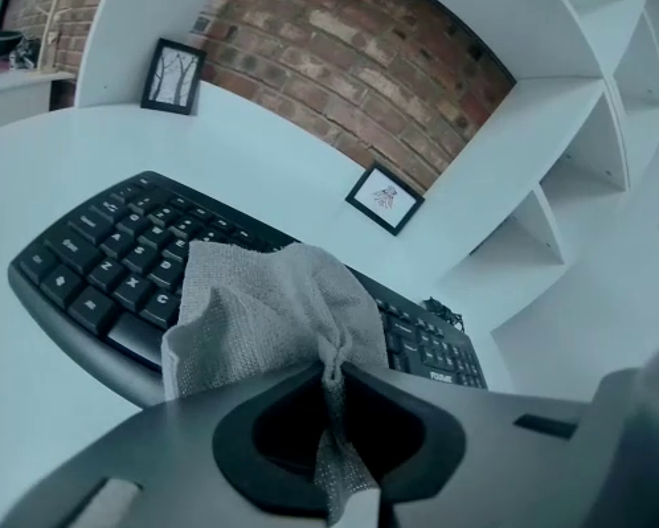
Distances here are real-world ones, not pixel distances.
pixel [146, 197] distance from pixel [439, 286]:
47.8 centimetres
pixel [381, 376] distance from pixel [246, 155]:
38.4 centimetres
pixel [310, 377] distance from pixel [351, 164]:
45.2 centimetres
viewer distance to pixel [146, 197]:
11.5 centimetres
lens-to-pixel [246, 155] distance:
32.0 centimetres
larger camera distance pixel [351, 164] or pixel [310, 377]:
Pixel [351, 164]
pixel [439, 286] distance from viewpoint:
39.7 centimetres
distance camera to pixel [184, 172]:
19.2 centimetres
